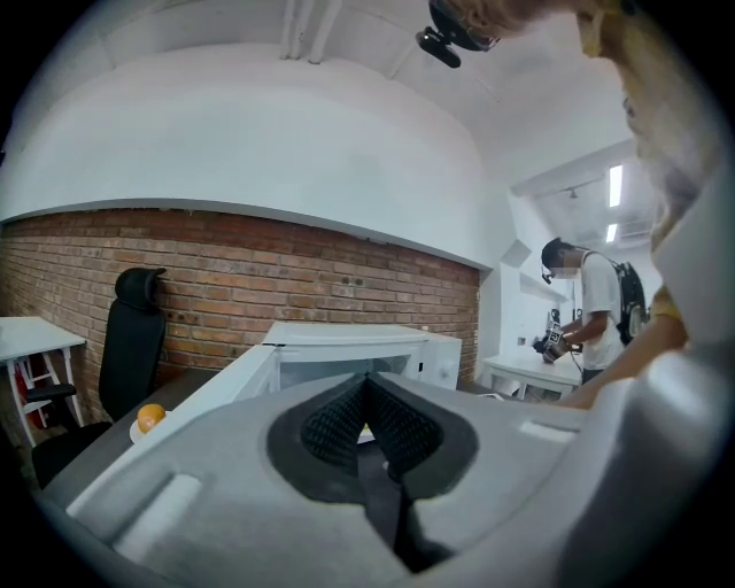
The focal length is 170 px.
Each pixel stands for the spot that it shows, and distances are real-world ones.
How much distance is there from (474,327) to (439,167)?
1234mm

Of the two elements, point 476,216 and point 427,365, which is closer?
point 427,365

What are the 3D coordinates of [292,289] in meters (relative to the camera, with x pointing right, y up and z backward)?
(-0.329, 0.007, -0.728)

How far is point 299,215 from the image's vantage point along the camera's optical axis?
0.647 meters

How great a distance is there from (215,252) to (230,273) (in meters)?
0.122

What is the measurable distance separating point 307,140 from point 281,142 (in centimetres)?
12.2

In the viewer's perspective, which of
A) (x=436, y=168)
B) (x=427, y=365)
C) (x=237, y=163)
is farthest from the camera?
(x=436, y=168)

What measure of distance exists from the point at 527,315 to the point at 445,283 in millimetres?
1657

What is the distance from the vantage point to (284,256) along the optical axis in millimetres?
721

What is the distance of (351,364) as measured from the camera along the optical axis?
21.83 inches

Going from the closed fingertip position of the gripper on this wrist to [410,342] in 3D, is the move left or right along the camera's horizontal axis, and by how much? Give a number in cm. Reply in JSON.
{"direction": "right", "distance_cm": 9.1}

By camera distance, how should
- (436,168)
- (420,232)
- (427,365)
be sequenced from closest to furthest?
(427,365), (420,232), (436,168)

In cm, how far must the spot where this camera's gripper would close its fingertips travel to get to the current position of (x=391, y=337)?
27.2

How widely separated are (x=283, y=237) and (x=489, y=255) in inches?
55.18

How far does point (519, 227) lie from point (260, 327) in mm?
1786

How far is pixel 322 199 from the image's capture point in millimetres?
675

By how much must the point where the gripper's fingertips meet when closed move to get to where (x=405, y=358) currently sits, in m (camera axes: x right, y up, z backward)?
(0.086, -0.110, -0.288)

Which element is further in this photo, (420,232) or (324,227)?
(420,232)

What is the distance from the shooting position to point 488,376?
907 mm

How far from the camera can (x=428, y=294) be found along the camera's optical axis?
1043 millimetres

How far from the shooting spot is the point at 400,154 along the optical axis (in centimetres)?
87.2

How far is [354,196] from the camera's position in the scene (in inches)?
28.97

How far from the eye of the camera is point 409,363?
0.385 m

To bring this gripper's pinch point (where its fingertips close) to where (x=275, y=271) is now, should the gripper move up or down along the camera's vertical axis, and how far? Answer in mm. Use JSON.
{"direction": "up", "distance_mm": 141}

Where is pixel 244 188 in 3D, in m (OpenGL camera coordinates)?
(-0.488, 0.409, -0.543)

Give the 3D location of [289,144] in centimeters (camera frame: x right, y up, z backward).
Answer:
(-35.5, 68.3, -61.7)

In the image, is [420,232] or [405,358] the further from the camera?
[420,232]
